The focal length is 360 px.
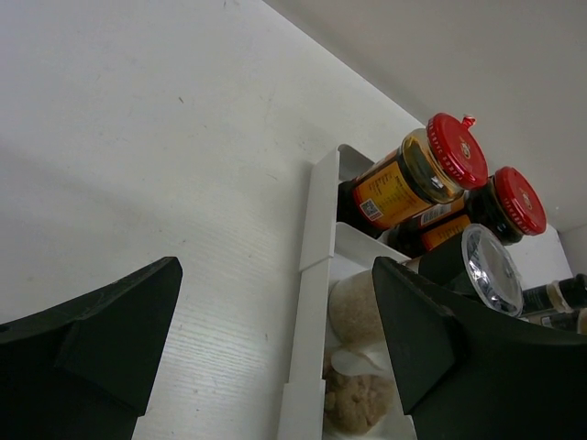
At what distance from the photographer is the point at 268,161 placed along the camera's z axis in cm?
34.3

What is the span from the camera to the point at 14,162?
0.22 metres

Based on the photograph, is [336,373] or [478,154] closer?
[336,373]

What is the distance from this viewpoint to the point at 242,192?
310 millimetres

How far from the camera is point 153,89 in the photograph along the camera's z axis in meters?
0.30

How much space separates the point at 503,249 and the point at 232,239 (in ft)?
0.64

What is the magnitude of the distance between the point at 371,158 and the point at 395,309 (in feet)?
1.18

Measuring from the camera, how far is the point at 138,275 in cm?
11.7

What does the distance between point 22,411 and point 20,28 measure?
297 mm

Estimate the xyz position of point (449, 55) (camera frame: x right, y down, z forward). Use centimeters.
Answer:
(23.7, -24.7, 51.4)

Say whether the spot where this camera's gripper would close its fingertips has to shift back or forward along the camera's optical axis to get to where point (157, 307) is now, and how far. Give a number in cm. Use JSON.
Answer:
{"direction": "back", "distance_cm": 2.6}

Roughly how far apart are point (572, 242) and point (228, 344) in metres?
0.88

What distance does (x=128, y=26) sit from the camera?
31.5cm

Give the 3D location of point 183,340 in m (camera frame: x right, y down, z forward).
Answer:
(-0.067, 0.075, 0.230)

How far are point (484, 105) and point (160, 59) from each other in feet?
1.66

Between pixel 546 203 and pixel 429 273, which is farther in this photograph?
pixel 546 203

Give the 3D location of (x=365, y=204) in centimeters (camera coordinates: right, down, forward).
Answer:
(6.9, -1.8, 31.4)

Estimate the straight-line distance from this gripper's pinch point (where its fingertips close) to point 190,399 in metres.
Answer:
0.13

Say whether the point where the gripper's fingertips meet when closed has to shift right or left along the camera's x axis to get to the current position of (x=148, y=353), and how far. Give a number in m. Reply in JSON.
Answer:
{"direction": "left", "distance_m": 0.041}

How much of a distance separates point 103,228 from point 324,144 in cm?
25.8

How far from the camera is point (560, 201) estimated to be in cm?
73.2

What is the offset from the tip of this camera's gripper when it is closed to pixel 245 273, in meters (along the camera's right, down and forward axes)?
(-0.027, 0.021, 0.128)

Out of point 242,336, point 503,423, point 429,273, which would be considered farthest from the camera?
point 242,336

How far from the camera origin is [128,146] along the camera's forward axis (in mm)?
266

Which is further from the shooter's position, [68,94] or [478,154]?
[478,154]

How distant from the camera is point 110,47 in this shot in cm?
29.4

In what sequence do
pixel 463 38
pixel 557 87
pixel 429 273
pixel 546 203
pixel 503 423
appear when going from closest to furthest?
1. pixel 503 423
2. pixel 429 273
3. pixel 463 38
4. pixel 557 87
5. pixel 546 203
